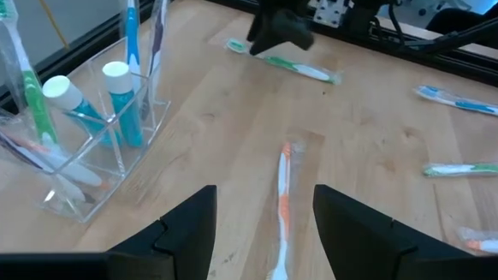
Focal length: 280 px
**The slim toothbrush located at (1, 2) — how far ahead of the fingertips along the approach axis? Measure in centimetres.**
13.3 centimetres

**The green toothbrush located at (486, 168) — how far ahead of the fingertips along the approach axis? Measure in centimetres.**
23.1 centimetres

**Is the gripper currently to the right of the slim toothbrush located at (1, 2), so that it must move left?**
yes

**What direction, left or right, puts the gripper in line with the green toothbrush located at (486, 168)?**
right

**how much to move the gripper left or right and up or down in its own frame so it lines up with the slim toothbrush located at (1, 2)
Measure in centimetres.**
18.8 centimetres to the left and 8.6 centimetres up

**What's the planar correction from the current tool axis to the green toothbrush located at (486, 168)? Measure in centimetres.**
31.3 centimetres to the right and 9.4 centimetres down

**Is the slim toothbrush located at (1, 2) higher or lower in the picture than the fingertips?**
higher

